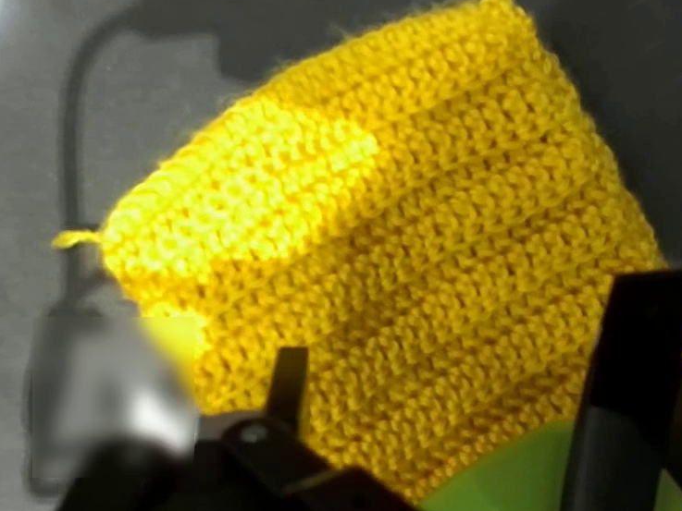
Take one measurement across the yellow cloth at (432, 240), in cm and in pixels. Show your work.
True size: about 16.3 cm
Edges: (197, 399), (594, 131)
Apparent size = sqrt((594 - 197)^2 + (399 - 131)^2) = 479 px
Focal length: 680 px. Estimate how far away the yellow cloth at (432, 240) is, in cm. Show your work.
Depth = focal length * true size / apparent size = 680 * 16.3 / 479 = 23.1 cm
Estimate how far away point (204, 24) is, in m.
0.25
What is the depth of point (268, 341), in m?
0.22
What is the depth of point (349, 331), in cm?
22.6
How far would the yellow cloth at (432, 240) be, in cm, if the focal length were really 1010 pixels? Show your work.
Depth = focal length * true size / apparent size = 1010 * 16.3 / 479 = 34.4 cm
